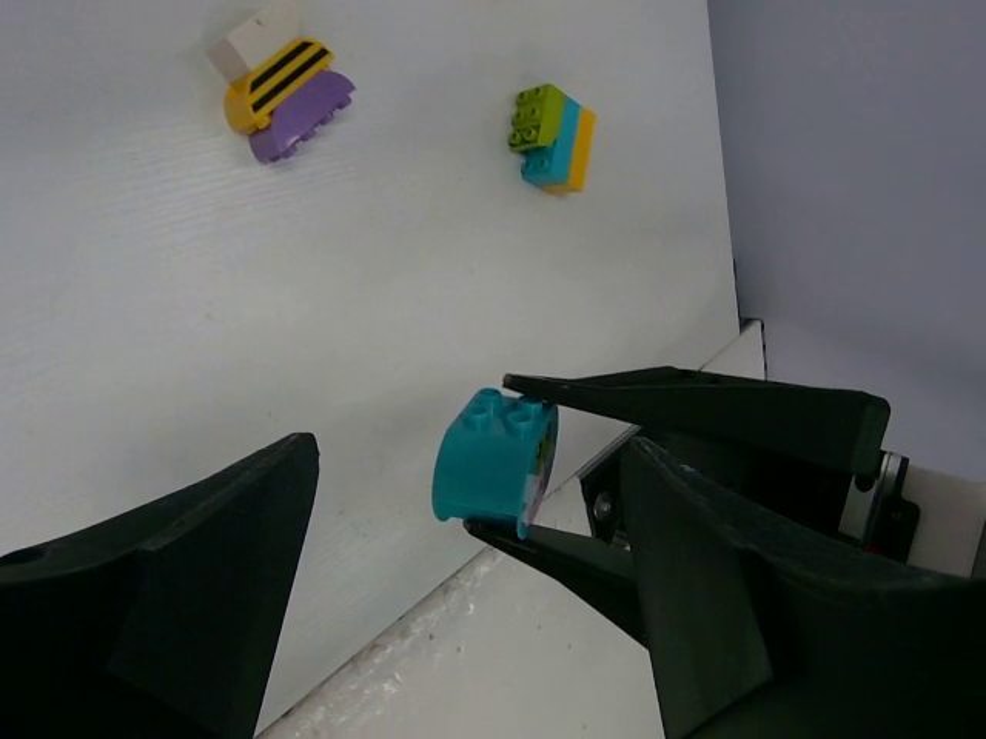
Suppose a calibration error shifted a marker from the purple brick near (310, 108) to the lime green brick near (535, 122). In which direction is the shift, right or left?
=> Right
Is it untrue that the purple brick near (310, 108) is not right of the lime green brick near (535, 122)?
=> No
